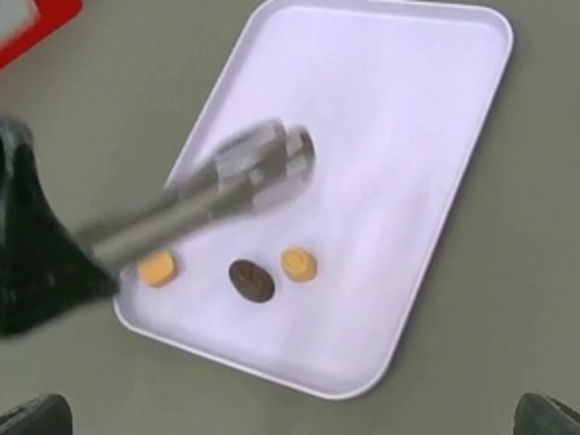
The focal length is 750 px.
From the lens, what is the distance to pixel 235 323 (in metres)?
0.52

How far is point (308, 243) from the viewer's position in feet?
1.73

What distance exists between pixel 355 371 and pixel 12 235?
23.6cm

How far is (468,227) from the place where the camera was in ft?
1.61

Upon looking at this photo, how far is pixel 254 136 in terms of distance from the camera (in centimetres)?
44.1

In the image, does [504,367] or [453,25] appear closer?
[504,367]

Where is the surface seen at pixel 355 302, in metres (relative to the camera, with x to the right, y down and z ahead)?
(0.044, 0.057, 0.491)

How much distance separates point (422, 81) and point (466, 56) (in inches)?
1.40

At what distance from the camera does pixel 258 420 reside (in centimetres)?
47.7

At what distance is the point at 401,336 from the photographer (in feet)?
1.53

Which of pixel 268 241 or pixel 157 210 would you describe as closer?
pixel 157 210

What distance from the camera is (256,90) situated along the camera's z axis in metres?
0.61

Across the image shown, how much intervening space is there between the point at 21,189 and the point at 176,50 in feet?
1.25

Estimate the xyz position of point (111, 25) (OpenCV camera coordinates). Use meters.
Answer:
(-0.164, -0.175, 0.719)

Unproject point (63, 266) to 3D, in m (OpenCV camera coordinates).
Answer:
(-0.106, 0.023, 0.353)

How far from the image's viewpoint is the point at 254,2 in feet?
2.17

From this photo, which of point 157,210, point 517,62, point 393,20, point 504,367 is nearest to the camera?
point 157,210

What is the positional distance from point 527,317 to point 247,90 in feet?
0.96

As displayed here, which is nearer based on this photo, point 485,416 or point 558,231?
point 485,416

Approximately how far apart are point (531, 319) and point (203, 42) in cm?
37.4

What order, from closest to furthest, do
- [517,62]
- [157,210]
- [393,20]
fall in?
[157,210] < [517,62] < [393,20]

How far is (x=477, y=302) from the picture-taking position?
0.46m

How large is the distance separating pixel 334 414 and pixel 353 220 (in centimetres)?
13.7
